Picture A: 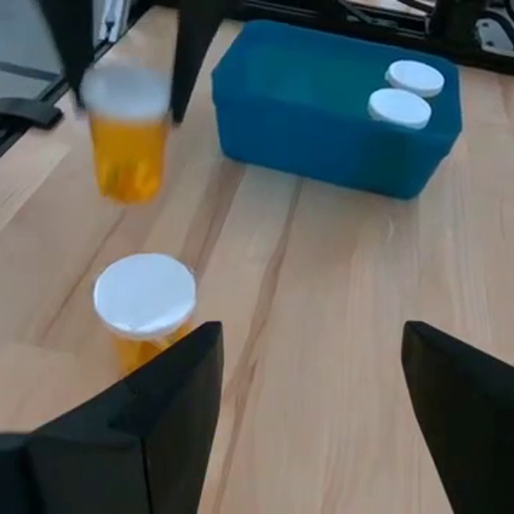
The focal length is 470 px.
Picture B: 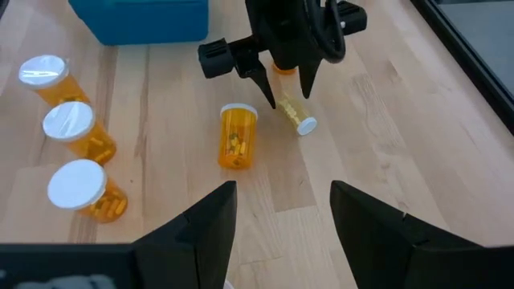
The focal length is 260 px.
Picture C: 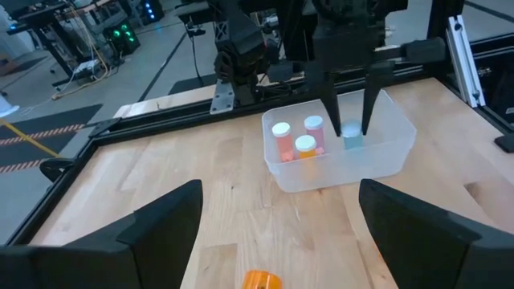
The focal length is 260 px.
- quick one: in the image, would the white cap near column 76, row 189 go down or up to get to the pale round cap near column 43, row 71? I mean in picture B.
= up
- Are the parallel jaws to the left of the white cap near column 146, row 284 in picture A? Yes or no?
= No.
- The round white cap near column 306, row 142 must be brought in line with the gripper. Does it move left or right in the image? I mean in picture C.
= left
